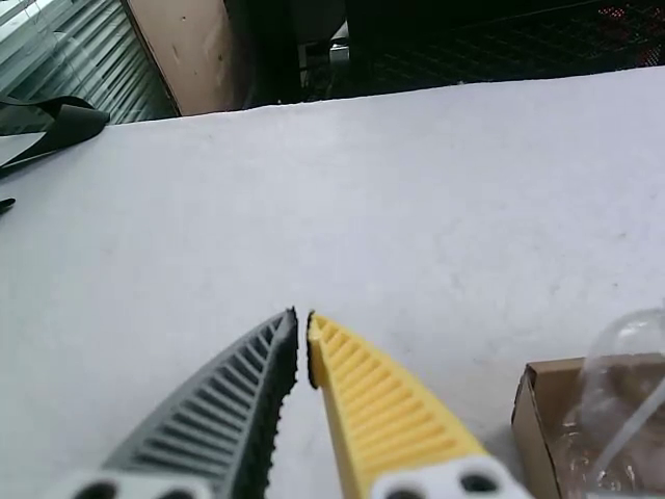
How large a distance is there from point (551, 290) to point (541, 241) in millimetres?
36

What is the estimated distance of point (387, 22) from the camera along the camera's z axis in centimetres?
61.8

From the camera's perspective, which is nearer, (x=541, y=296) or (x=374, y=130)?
(x=541, y=296)

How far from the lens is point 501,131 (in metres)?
0.352

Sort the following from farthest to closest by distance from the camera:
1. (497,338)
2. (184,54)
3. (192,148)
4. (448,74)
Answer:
(184,54) > (448,74) > (192,148) > (497,338)

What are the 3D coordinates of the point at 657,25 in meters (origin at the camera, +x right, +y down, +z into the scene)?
(0.425, -0.294, 0.604)

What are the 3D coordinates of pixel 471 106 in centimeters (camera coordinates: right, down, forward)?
(11.5, -11.8, 38.2)

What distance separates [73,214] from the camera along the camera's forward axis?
39.6 cm

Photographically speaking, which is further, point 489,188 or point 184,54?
point 184,54

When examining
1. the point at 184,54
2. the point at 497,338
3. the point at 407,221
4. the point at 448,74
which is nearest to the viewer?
the point at 497,338

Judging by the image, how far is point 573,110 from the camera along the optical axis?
35.0cm

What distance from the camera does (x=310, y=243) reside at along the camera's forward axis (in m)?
0.315

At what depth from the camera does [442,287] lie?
10.54 inches

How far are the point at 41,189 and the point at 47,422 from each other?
0.843 ft

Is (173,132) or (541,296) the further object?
(173,132)

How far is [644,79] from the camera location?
0.356 meters

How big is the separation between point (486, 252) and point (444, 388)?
9.1cm

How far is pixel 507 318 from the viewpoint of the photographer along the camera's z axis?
245mm

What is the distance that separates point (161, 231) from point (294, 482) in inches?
8.60

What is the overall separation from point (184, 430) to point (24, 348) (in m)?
0.273

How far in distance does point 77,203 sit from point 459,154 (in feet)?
1.054

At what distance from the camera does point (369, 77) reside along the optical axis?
0.665m

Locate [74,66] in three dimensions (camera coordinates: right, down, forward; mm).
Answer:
(-522, -381, 961)
